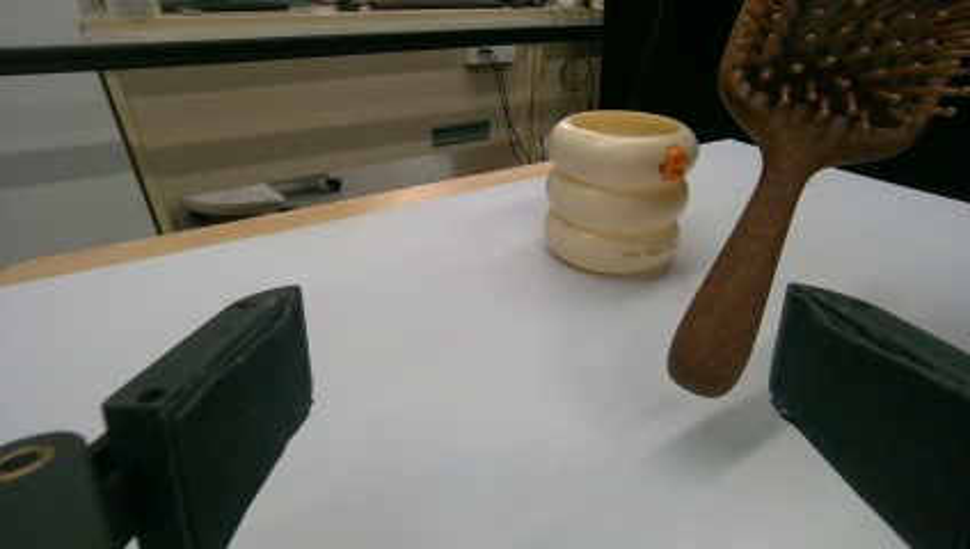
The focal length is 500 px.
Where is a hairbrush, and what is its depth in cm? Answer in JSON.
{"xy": [840, 67], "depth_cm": 18.6}
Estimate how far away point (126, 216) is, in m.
1.201
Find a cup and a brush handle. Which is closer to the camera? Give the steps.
Cup: at (621, 152), depth ≈ 30.8 cm
Brush handle: at (712, 346), depth ≈ 19.9 cm
Comparison: 19.9 < 30.8
Closer: brush handle
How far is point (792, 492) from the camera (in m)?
0.201
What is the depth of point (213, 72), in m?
1.193
